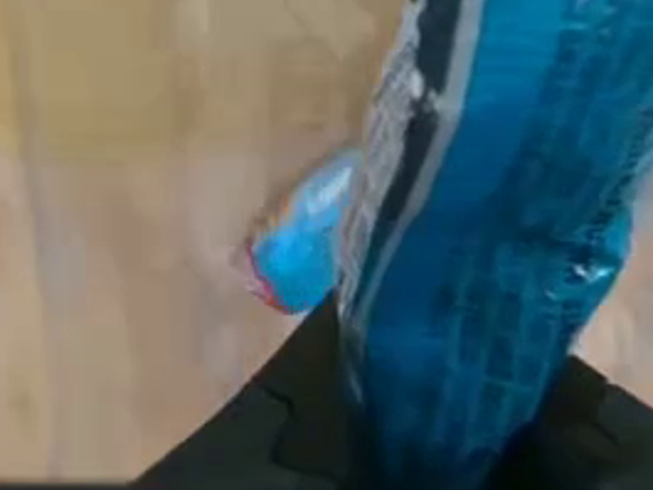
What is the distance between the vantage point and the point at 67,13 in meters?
0.244

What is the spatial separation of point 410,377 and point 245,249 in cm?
19.6

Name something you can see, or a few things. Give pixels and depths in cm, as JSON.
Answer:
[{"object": "bar", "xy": [523, 156], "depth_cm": 5.9}]

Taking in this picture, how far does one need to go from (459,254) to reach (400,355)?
1.0 cm

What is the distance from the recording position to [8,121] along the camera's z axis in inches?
10.11

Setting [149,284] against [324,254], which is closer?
[324,254]

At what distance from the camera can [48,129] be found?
256 millimetres

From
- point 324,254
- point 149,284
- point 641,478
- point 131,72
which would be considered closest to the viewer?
point 641,478

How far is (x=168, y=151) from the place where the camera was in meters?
0.254

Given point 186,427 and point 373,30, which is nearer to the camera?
point 373,30

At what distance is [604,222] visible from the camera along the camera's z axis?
0.061 meters

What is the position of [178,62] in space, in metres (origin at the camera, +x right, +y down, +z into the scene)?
(-0.046, -0.058, 0.245)

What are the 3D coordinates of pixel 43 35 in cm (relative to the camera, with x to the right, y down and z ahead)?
(-9.0, -6.7, 24.7)

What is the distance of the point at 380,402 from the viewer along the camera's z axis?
70 mm

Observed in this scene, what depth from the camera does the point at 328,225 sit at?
0.223m

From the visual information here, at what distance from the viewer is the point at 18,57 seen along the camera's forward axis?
0.250 meters
